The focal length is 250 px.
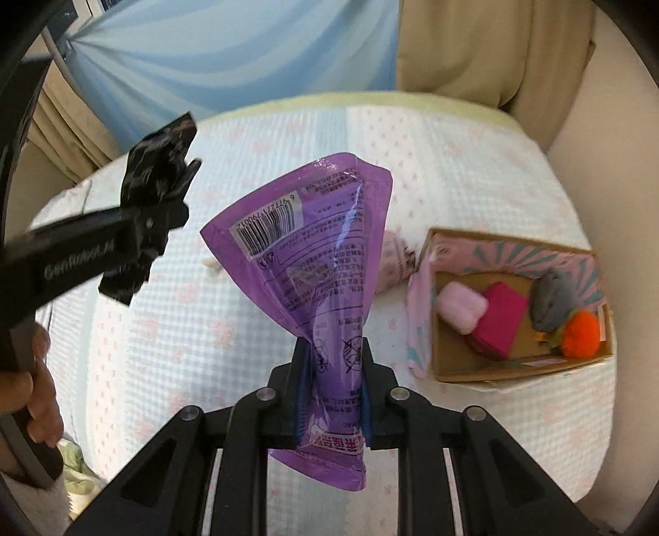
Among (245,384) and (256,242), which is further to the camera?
(245,384)

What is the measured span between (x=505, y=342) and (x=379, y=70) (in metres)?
0.931

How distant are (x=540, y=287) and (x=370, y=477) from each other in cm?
37.5

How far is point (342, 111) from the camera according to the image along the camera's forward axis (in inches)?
21.13

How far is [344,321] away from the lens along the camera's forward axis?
0.347ft

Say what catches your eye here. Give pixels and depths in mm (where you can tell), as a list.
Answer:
- purple pouch [313,256]: 114 mm
- box [486,372]

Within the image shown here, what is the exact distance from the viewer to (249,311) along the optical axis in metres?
0.381

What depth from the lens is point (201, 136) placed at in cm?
57.5

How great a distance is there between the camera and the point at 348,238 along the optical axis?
0.371ft

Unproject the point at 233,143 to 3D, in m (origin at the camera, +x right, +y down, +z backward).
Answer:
(-0.244, -0.348, -0.539)

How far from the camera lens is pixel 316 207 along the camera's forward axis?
11.6 centimetres

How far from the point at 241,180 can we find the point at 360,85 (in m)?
0.647

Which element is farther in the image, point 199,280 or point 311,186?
point 199,280

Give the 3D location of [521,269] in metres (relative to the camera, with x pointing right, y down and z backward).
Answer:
(0.302, -0.019, -0.317)

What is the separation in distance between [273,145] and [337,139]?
0.148 m

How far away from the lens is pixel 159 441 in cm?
4.8

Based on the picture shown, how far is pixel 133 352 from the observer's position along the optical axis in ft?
1.217

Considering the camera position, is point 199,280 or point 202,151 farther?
point 202,151
